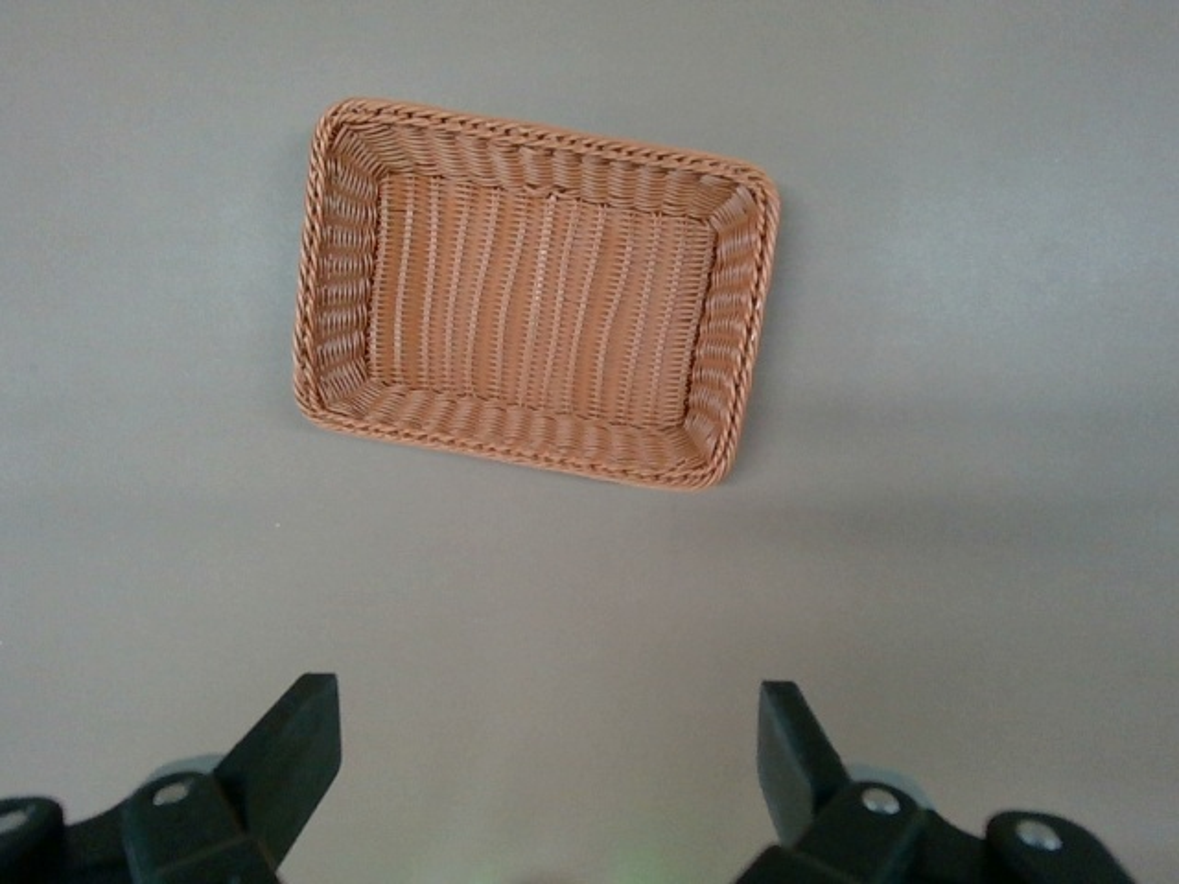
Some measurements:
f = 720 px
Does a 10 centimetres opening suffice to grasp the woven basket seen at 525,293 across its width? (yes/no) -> No.
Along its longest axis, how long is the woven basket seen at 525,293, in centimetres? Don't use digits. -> Thirty-four centimetres.
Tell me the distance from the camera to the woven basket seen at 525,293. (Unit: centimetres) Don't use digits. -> Fifty-nine centimetres.
